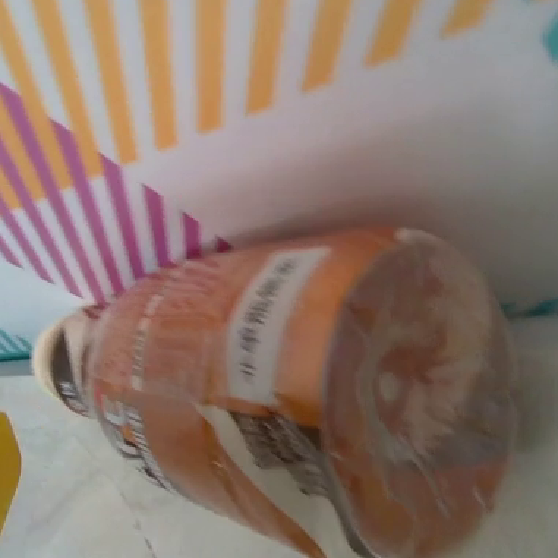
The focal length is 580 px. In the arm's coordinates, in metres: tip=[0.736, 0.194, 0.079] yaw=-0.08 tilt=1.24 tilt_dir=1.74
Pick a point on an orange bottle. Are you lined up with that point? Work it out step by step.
Orange bottle: pixel (309, 387)
Going straight down, the gripper lands at: (301, 437)
Gap right in the picture ≈ 0.009 m
Gap up in the picture ≈ 0.002 m
Picture right, in the arm's axes = (cos(yaw), sin(yaw)) = (cos(-0.08), sin(-0.08)) = (0.997, -0.080)
Picture up, in the arm's axes = (-sin(yaw), cos(yaw)) = (0.080, 0.997)
Move = gap right * picture right + gap up * picture up = 0.009 * (0.997, -0.080) + 0.002 * (0.080, 0.997) = (0.009, 0.001) m
New position = tip + move = (0.736, 0.194) + (0.009, 0.001) = (0.745, 0.195) m
Length of the move = sqrt(0.009^2 + 0.001^2) = 0.009 m
Lined up (within 0.02 m)? 0.009 < 0.02, so yes
